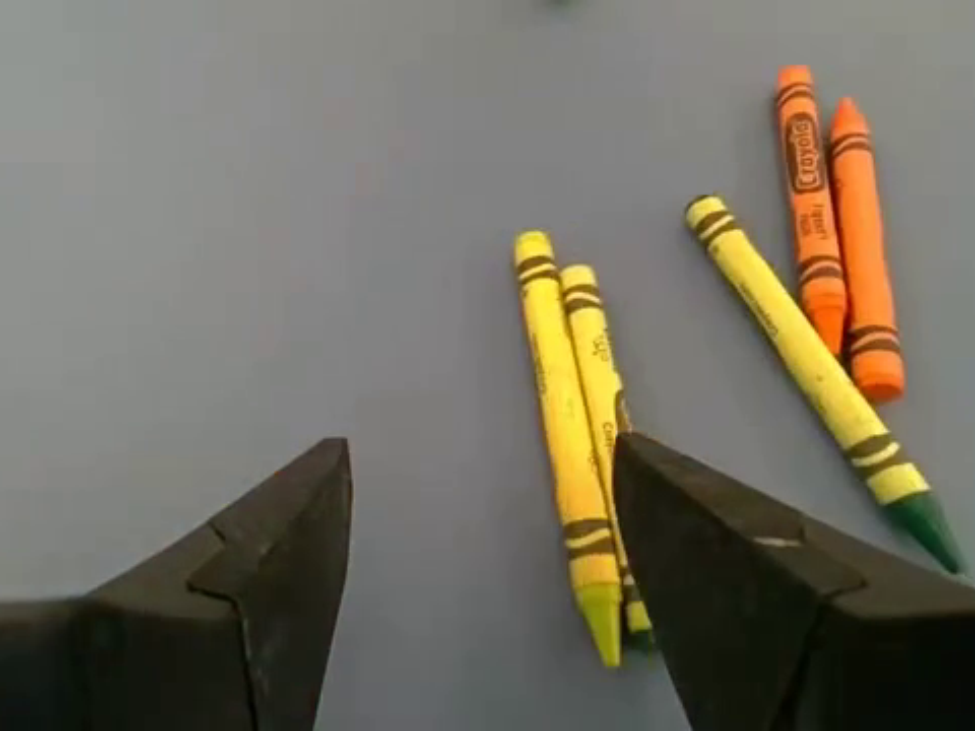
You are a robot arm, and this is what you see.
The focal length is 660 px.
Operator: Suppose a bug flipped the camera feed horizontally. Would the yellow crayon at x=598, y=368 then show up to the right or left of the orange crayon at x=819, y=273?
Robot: right
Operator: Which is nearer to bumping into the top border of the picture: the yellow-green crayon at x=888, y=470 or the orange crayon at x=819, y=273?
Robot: the orange crayon
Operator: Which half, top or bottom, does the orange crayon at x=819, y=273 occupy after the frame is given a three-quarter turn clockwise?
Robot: top
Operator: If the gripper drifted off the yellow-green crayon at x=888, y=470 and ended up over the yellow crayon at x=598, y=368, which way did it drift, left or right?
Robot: left
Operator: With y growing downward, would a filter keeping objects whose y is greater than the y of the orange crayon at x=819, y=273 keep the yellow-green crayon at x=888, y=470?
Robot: yes
